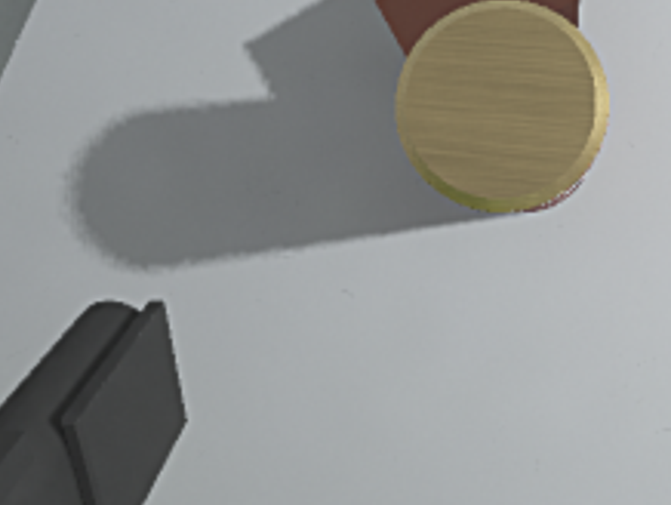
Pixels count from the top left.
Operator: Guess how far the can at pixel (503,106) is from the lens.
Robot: That's 20.2 cm.
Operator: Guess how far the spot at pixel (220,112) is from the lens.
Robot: That's 36.4 cm.
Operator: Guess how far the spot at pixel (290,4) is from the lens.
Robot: That's 35.0 cm.
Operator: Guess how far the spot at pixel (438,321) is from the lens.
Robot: That's 33.5 cm.
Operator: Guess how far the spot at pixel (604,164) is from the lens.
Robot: That's 30.6 cm.
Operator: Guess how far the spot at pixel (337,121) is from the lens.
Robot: That's 34.6 cm.
